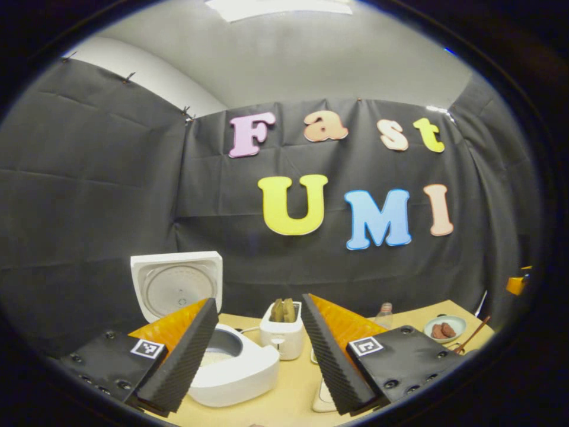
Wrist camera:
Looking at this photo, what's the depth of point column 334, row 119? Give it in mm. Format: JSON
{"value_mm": 944}
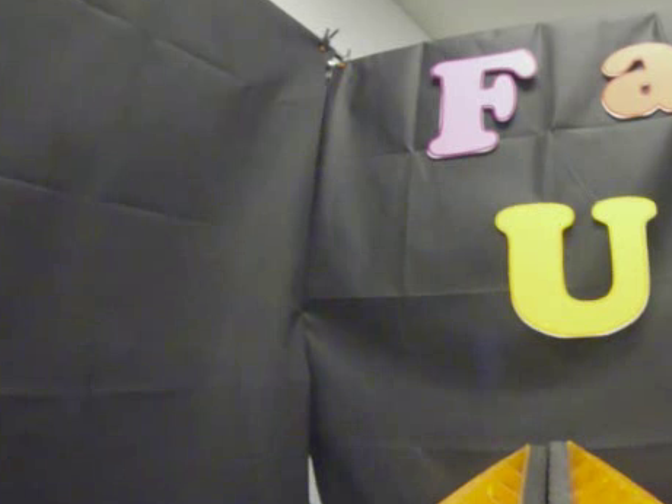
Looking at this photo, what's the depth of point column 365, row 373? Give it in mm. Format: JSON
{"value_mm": 1121}
